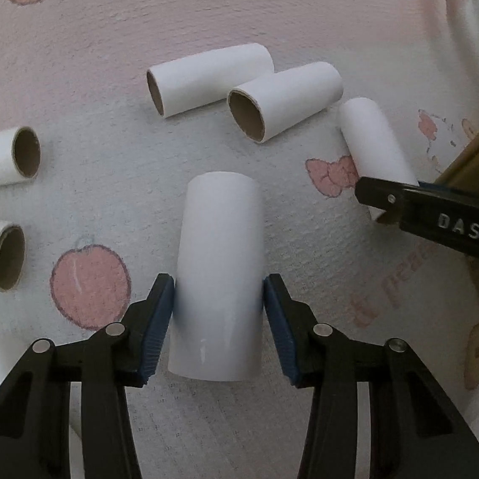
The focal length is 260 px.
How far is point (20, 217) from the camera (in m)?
0.142
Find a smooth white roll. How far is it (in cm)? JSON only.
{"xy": [217, 317], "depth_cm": 10.7}
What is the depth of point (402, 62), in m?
0.259
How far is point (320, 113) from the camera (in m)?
0.202
